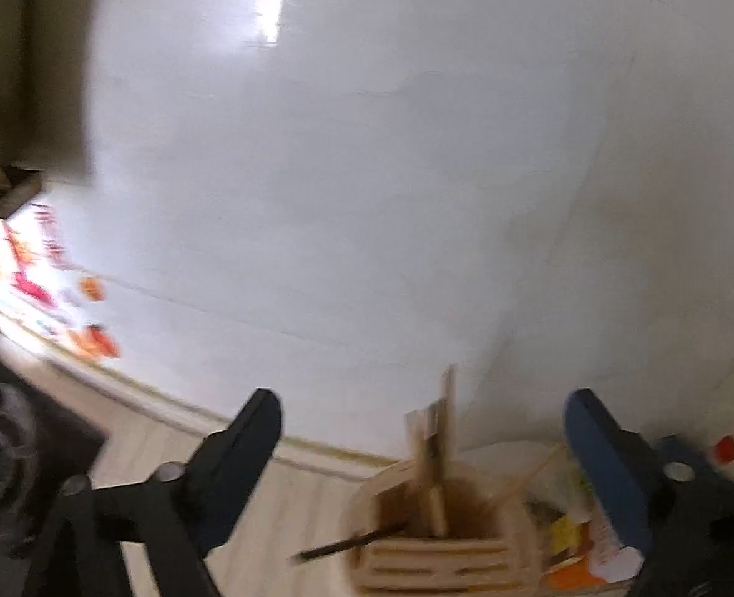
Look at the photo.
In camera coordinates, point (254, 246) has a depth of 0.250 m.
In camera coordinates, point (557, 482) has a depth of 0.282 m.
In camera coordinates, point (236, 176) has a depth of 0.219 m.
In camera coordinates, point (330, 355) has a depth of 0.306 m.
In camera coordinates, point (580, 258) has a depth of 0.217 m.
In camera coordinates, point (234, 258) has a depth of 0.259 m.
